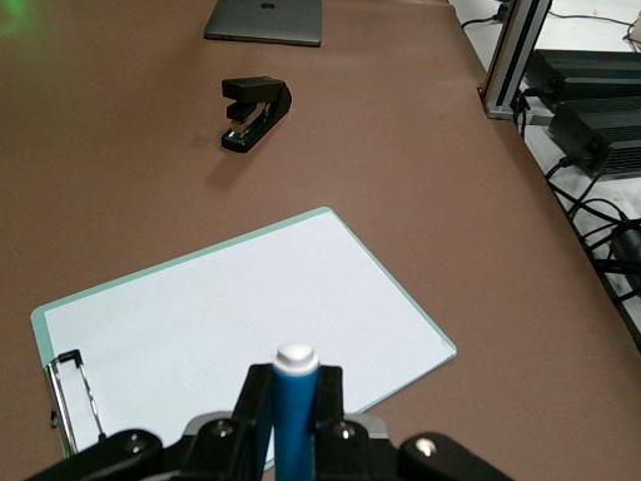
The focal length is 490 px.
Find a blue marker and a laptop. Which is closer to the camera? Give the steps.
Blue marker: pixel (294, 372), depth ≈ 14.8 cm
Laptop: pixel (256, 11), depth ≈ 95.3 cm
Compare the depths: 14.8 < 95.3
Closer: blue marker
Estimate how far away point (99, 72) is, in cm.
74.7
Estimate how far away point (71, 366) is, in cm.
38.2
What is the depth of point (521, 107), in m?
0.775
